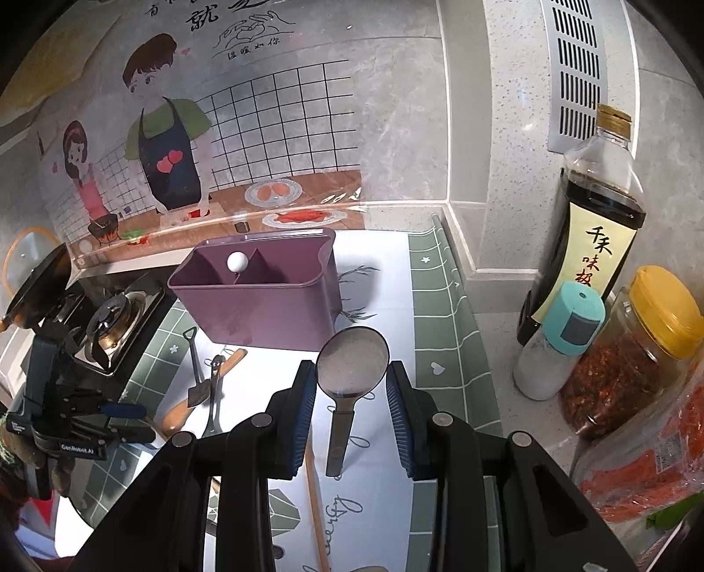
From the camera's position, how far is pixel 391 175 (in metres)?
0.418

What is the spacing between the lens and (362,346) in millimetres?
126

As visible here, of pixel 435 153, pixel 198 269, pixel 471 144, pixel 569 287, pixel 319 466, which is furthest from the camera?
pixel 435 153

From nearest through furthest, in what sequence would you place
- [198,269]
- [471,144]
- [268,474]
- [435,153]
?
[268,474] → [471,144] → [198,269] → [435,153]

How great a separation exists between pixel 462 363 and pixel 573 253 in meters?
0.160

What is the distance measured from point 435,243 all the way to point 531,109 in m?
0.280

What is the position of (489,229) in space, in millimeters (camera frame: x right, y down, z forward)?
(147, -74, 255)

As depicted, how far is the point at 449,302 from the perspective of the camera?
330 millimetres

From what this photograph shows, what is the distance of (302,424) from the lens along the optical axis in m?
0.083

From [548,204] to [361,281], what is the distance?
0.877 feet

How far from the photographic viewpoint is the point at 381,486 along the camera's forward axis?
18.7cm

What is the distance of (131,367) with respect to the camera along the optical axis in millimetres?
302

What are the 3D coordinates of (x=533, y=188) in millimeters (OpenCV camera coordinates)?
(185, -112, 211)

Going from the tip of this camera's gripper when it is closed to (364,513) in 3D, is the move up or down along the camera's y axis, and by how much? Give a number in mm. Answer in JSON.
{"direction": "down", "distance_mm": 140}

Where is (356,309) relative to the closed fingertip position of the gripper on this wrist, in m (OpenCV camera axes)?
(0.006, -0.023, 0.218)

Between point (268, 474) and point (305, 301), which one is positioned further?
point (305, 301)

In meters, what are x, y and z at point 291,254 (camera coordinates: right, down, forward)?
(-0.068, -0.051, 0.301)

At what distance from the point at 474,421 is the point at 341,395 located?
0.541 ft

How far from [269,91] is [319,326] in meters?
0.383

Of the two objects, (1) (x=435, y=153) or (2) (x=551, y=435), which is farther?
(1) (x=435, y=153)

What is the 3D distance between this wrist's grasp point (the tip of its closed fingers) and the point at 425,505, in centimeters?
15.1

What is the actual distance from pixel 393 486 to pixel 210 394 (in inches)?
8.70

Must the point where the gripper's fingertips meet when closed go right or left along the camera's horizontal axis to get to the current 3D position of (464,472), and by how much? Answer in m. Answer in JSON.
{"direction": "right", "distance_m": 0.027}

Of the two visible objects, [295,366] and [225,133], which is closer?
[295,366]

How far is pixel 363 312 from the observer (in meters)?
0.341

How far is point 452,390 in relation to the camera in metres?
0.246

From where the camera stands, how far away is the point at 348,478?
0.197 m
